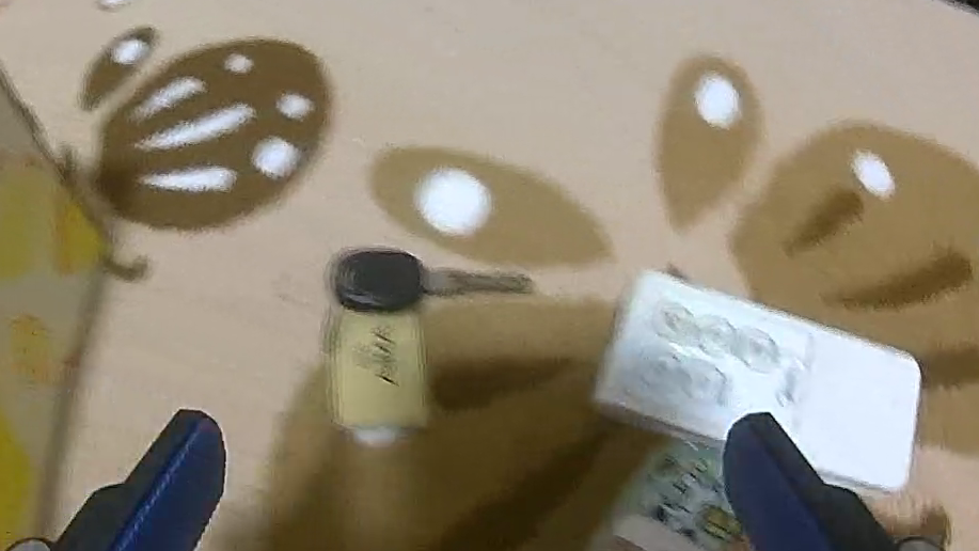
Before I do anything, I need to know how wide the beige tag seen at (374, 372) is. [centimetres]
I'd put it at 3.1 centimetres.
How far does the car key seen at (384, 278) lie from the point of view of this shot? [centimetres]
It's 22.2 centimetres away.
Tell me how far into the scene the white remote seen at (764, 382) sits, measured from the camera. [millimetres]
Estimated at 188 millimetres.
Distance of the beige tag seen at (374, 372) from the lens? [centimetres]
Maybe 20.8 centimetres.
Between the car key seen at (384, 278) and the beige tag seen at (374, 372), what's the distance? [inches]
It comes to 1.3 inches.
